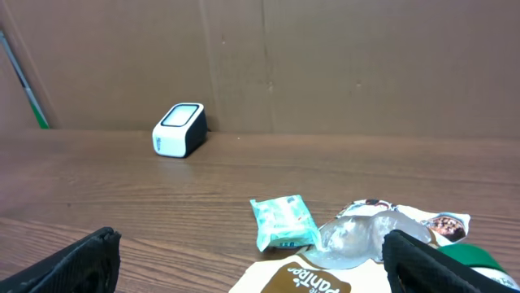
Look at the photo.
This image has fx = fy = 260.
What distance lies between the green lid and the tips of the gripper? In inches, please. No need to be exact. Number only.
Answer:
9
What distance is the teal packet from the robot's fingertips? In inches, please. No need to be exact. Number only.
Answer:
9
